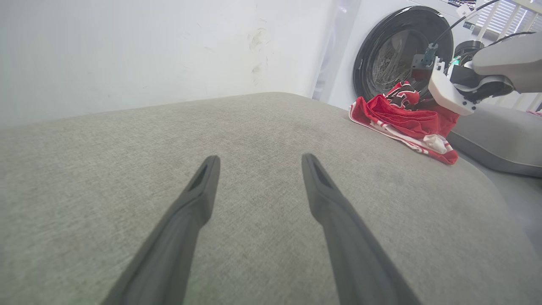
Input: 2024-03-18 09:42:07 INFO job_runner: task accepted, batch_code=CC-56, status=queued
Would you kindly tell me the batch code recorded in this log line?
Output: The batch code is CC-56.
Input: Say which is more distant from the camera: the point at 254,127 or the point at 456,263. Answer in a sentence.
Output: Of the point at 254,127 and the point at 456,263, the one sitting further away is the point at 254,127.
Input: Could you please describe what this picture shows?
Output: A wide grey surface stretches out in front of two dark gripper fingers, with a bunched-up cloth, part of a robot arm and a round, dark-rimmed machine door towards the upper right.
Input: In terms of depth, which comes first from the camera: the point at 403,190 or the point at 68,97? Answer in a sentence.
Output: When the point at 403,190 and the point at 68,97 are compared by distance to the camera, the closer is the point at 403,190.
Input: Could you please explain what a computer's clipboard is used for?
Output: It temporarily holds copied or cut content so that it can be pasted elsewhere.
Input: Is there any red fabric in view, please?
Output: Yes, there is.
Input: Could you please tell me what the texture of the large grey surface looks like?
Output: It looks finely speckled, like a matte woven fabric.
